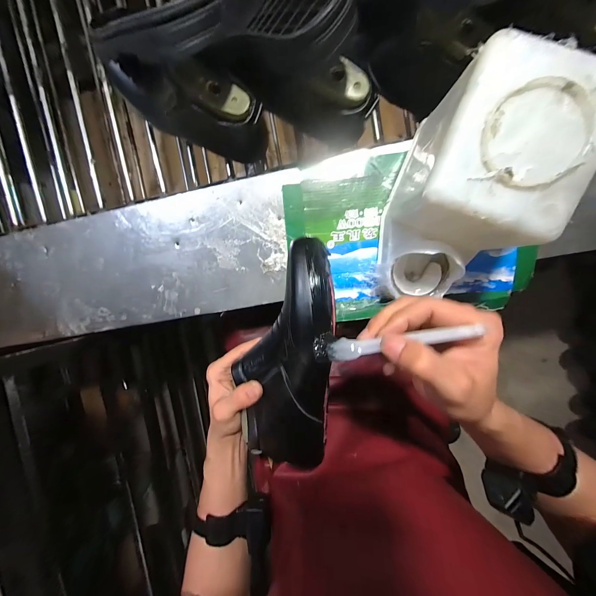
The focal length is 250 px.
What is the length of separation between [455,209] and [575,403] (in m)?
1.436

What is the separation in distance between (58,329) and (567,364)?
1.733 m

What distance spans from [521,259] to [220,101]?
489 millimetres

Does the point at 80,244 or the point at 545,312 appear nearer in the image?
the point at 80,244

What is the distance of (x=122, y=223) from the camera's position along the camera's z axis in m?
0.452

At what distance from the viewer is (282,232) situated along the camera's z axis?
1.357 ft

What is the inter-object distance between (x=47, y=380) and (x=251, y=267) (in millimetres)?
390

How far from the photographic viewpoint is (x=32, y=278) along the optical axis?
50.3 cm

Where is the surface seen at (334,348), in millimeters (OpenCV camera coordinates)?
(34, 47, 233)

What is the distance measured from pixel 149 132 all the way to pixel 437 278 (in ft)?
1.845

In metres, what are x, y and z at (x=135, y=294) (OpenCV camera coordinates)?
(-0.305, -0.006, 0.471)

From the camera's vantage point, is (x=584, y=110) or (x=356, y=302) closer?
(x=584, y=110)

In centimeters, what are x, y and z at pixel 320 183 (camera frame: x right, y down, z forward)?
(3.6, -18.1, 39.5)

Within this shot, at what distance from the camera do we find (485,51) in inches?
8.50

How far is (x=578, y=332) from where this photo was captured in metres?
1.016

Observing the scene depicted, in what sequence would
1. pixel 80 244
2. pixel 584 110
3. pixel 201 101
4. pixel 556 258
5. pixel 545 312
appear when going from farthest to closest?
1. pixel 545 312
2. pixel 556 258
3. pixel 80 244
4. pixel 201 101
5. pixel 584 110

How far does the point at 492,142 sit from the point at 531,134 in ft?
0.103

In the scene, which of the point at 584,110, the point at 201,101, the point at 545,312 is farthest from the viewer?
the point at 545,312

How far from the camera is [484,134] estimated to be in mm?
220

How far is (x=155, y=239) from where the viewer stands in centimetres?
44.9

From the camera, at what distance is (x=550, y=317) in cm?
111.3

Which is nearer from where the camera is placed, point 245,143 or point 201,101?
point 201,101

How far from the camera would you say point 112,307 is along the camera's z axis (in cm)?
47.9
